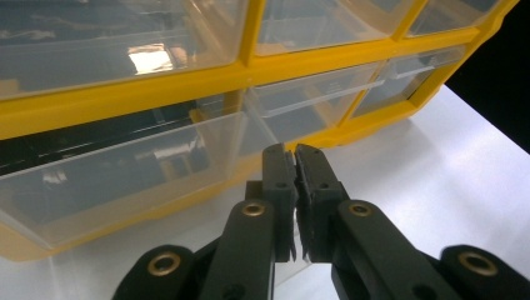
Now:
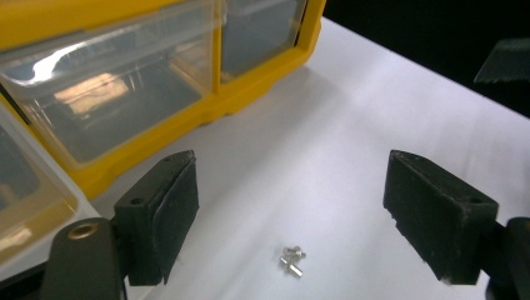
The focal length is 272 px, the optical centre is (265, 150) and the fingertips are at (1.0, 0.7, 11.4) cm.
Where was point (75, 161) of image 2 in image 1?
[238, 154]
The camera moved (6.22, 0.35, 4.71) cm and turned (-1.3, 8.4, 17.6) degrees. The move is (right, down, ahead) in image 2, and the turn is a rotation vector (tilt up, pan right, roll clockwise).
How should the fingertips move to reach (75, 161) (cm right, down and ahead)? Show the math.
Match in image 1: (238, 154)
Lens distortion: small
With the camera's turn undone = (238, 154) rotated by (1.3, -8.4, -17.6) degrees = (199, 162)
Shift in x = 199 - 75 = 124 px
Pixels from centre = 199 - 265 = -66 px
Depth = (focal length * move right - pixels from centre * move ahead) / shift = (272 * 6.22 - (-66) * 4.71) / 124 = (1691.84 - (-310.86)) / 124 = 2002.7 / 124 = 16.2 cm
Right of the camera = (x - centre x) * depth / focal length = (75 - 265) * 16.2 / 272 = -11.3 cm
Down from the camera = (y - centre y) * depth / focal length = (161 - 150) * 16.2 / 272 = 0.7 cm
From the fingertips = (right, down, depth) - fingertips = (-11.3, 0.7, 16.2) - (1.0, 0.7, 11.4) = (-12.3, 0.0, 4.8) cm
Would closing now pinch that exact spot? no
